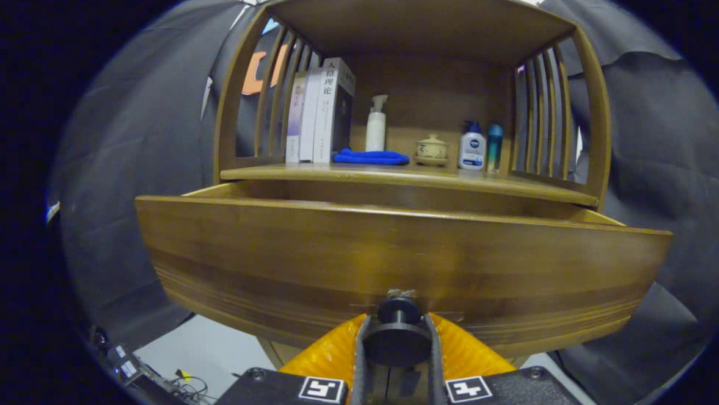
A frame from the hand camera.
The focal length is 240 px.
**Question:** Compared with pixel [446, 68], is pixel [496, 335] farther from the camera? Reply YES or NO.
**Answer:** NO

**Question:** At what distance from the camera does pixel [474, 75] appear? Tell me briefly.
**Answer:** Estimated at 47.9 cm.

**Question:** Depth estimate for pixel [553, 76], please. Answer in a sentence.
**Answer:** It's roughly 26.6 cm from the lens.

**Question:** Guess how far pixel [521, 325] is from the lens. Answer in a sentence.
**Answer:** That's 11.9 cm.

